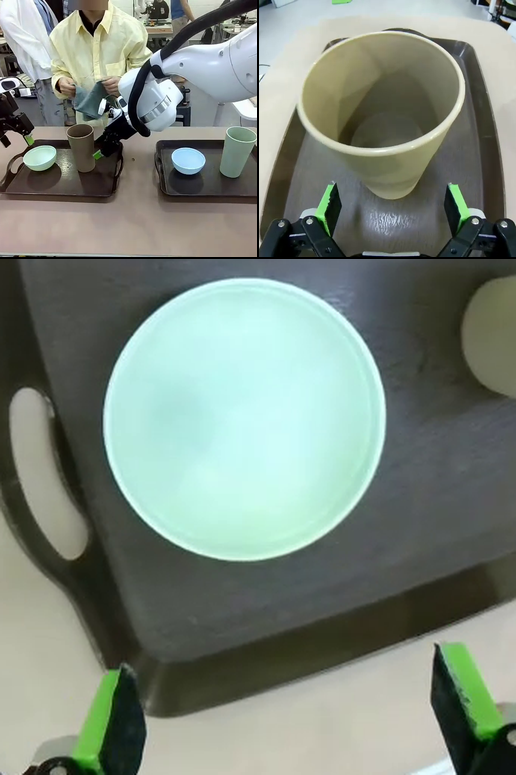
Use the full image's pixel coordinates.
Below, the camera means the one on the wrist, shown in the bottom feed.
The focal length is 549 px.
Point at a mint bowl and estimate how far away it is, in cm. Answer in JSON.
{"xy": [244, 418], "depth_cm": 25.3}
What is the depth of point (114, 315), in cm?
24.0
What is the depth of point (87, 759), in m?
0.10
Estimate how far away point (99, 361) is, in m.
0.24
